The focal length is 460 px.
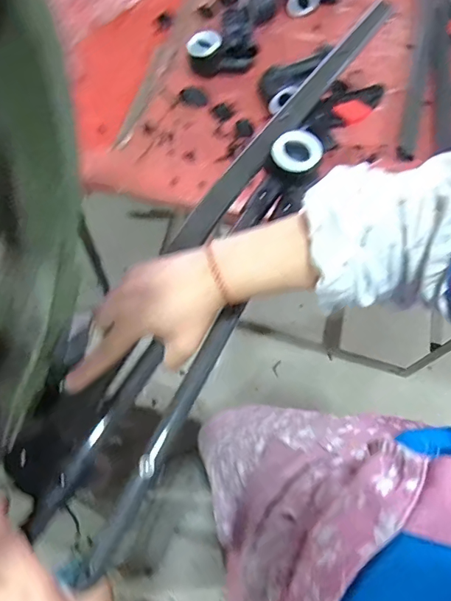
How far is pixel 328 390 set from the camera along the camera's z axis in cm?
139.9

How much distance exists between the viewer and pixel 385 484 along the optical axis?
0.766 feet

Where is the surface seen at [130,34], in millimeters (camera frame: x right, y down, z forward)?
(-177, -497, 852)

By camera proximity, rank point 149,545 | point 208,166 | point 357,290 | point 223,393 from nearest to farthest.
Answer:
point 357,290, point 208,166, point 149,545, point 223,393

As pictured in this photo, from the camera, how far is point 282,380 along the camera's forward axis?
1404 millimetres

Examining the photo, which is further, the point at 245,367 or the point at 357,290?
the point at 245,367

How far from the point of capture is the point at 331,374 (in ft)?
4.61

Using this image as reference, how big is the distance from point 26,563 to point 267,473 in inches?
13.82

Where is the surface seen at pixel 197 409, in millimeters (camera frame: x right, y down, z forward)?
(-80, 317, 1320)

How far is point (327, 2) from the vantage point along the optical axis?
0.85m

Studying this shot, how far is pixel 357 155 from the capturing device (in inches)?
28.54

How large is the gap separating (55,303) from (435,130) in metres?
0.72

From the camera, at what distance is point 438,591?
18.2cm

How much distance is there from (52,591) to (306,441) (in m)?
0.36

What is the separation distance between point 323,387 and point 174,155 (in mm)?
932

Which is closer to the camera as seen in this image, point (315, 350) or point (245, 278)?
point (245, 278)

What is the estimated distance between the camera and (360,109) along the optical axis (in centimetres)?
55.8

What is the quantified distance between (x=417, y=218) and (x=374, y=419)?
0.30 m

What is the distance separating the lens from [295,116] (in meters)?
0.53

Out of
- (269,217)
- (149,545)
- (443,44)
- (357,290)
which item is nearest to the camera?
(357,290)

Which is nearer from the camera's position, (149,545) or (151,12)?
(151,12)

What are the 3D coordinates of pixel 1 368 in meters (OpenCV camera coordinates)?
(-0.112, 0.034, 0.228)

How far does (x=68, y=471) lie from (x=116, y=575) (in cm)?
102.0
